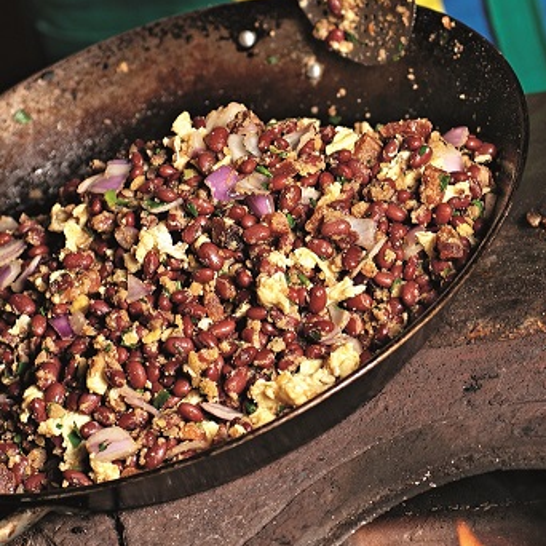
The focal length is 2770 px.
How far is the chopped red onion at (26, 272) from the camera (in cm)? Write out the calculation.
Edge pixels: (39, 254), (14, 292)
Real size ≈ 2.7 cm
Apparent size = √((39 - 14)² + (292 - 254)²) = 45 px
Distance = focal length × real size / apparent size = 2770 × 2.7 / 45 = 166.2 cm
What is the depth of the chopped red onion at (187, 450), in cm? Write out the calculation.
Edge pixels: (165, 456), (208, 443)
Real size ≈ 2.6 cm
Apparent size = √((208 - 165)² + (456 - 443)²) = 45 px
Distance = focal length × real size / apparent size = 2770 × 2.6 / 45 = 160.0 cm
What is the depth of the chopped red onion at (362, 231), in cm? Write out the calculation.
Edge pixels: (367, 218), (367, 250)
Real size ≈ 1.9 cm
Apparent size = 250 - 218 = 32 px
Distance = focal length × real size / apparent size = 2770 × 1.9 / 32 = 164.5 cm
